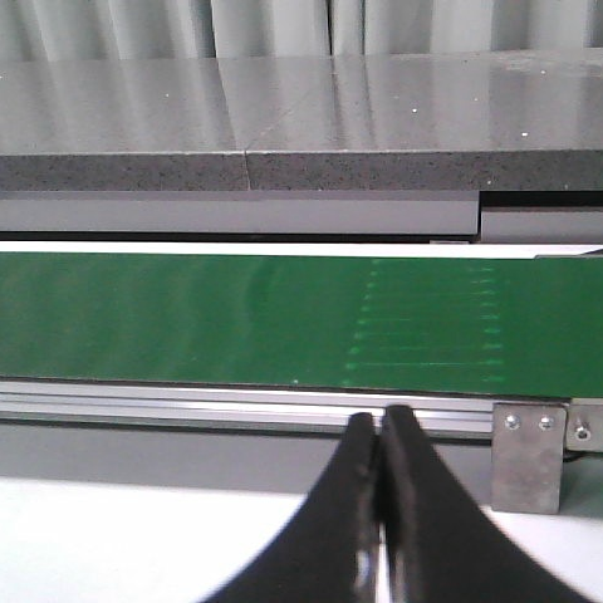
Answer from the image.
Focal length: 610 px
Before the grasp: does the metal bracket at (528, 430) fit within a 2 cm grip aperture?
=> No.
